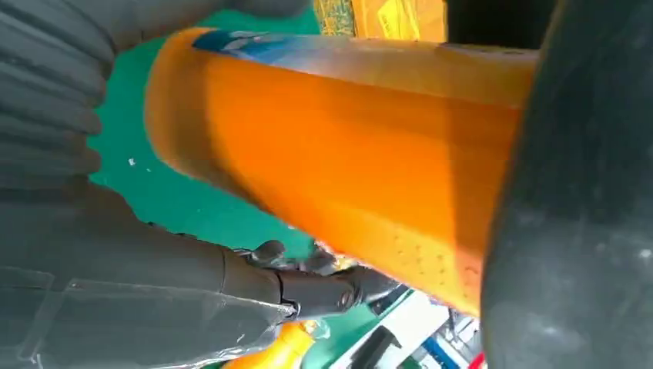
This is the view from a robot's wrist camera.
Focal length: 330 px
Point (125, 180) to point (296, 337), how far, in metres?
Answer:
0.314m
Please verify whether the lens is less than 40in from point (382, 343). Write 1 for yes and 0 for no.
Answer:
1
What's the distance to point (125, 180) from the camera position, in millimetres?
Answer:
251mm
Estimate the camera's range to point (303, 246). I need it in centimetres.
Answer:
43.1cm
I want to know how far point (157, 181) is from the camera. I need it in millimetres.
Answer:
268mm
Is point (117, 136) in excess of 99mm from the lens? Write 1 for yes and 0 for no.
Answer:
1
